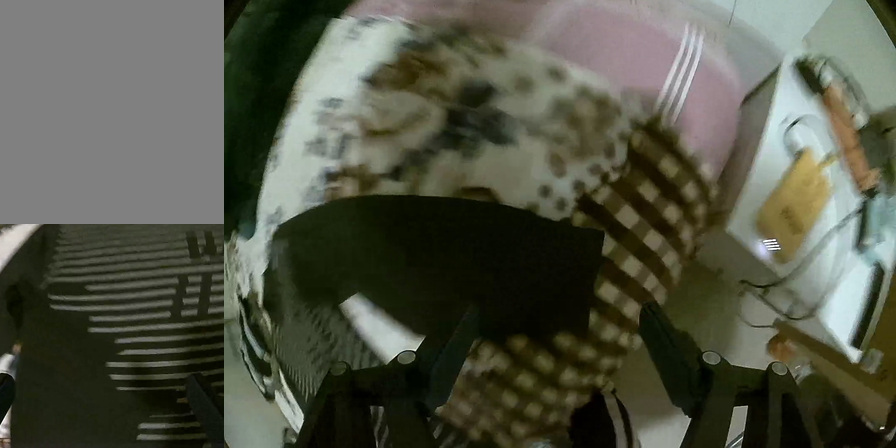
For this image, determine the depth of pixel (172, 271).
(1) 177.0 centimeters
(2) 97.4 centimeters
(3) 53.6 centimeters
(4) 29.5 centimeters
(4) 29.5 centimeters
Pick the farther one: the sweater at (132, 321) or pixel (5, 312).
(1) pixel (5, 312)
(2) the sweater at (132, 321)
(1) pixel (5, 312)
Tell me the distance from the viewpoint to pixel (56, 392).
(1) 8.7 centimeters
(2) 29.1 centimeters
(3) 13.0 centimeters
(4) 19.5 centimeters
(2) 29.1 centimeters
